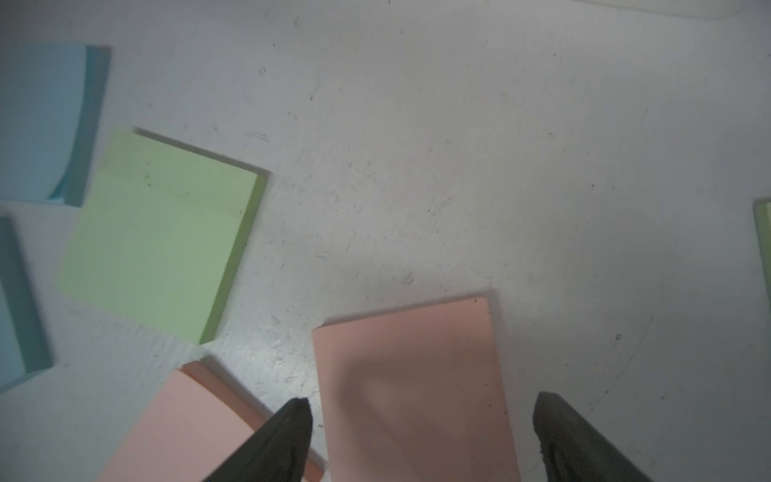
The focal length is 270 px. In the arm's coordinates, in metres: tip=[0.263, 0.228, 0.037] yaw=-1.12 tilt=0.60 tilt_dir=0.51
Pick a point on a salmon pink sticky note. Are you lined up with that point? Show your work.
Salmon pink sticky note: pixel (410, 354)
Where the gripper would land if lowered vertically: (409, 384)
Error right in the picture ≈ 0.000 m
Error up in the picture ≈ 0.012 m
Picture right, in the arm's axes = (cos(yaw), sin(yaw)) = (cos(-1.12), sin(-1.12)) = (0.436, -0.900)
Picture up, in the arm's axes = (-sin(yaw), cos(yaw)) = (0.900, 0.436)
Move = error right · picture right + error up · picture up = 0.000 · (0.436, -0.900) + 0.012 · (0.900, 0.436) = (0.011, 0.005) m
New position = tip + move = (0.263, 0.228) + (0.011, 0.005) = (0.274, 0.233) m
Length of the move = √(0.011² + 0.005²) = 0.012 m
Lined up (within 0.02 m)? 0.012 < 0.02, so yes
